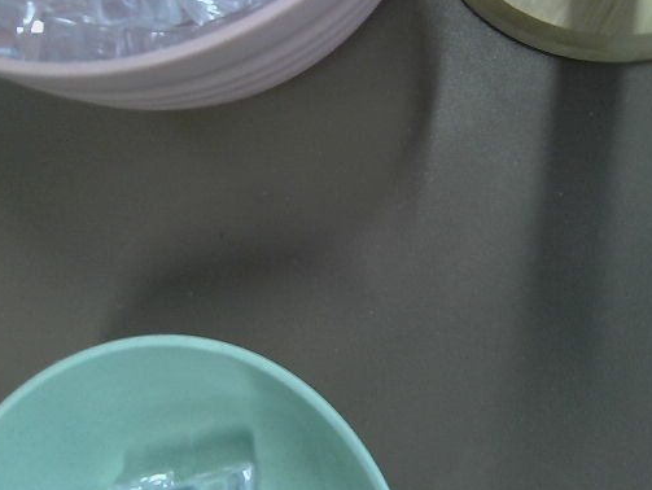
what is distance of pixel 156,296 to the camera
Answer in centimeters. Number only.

24.4

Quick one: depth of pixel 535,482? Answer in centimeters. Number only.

20.8

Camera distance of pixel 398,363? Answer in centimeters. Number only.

22.3

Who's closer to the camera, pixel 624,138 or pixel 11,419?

pixel 11,419

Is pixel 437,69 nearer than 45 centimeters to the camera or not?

Yes.

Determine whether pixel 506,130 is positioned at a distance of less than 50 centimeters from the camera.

Yes.

